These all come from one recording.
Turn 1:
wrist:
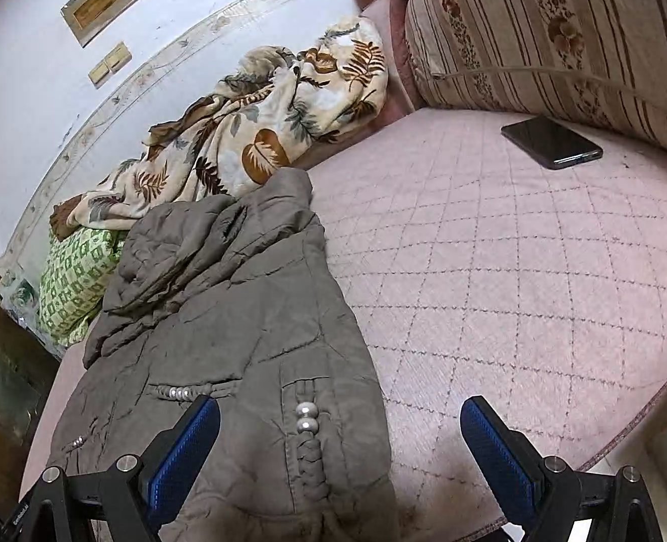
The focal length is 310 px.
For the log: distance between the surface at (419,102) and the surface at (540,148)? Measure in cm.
52.1 cm
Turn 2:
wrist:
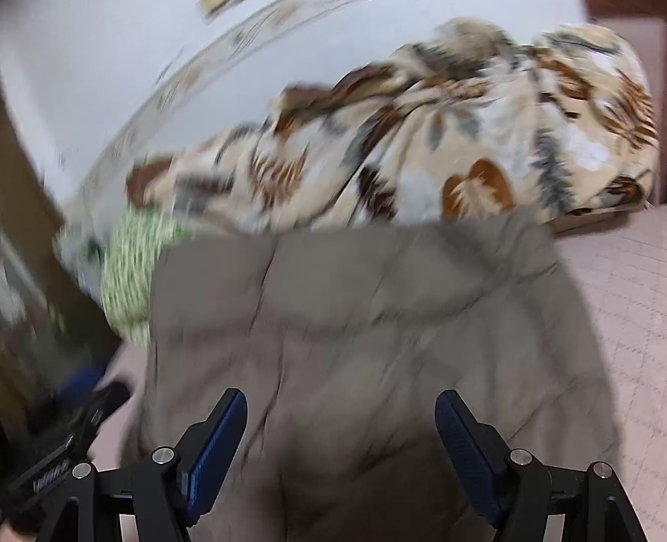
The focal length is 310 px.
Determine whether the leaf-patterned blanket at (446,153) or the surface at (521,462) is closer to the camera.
The surface at (521,462)
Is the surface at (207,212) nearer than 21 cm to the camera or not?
No
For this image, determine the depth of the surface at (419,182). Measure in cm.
42.2 cm
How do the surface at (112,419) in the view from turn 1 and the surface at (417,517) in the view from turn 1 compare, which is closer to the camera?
The surface at (417,517) in the view from turn 1
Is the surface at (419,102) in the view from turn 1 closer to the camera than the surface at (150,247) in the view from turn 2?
No
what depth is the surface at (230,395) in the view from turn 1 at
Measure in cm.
18.7 cm
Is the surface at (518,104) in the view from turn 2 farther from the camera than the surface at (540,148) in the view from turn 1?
Yes
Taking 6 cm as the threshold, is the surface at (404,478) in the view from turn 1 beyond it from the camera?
Yes
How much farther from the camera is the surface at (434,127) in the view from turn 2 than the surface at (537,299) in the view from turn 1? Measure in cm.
25.5 cm
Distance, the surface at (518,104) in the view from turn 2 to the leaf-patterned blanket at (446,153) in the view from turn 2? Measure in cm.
14.4 cm
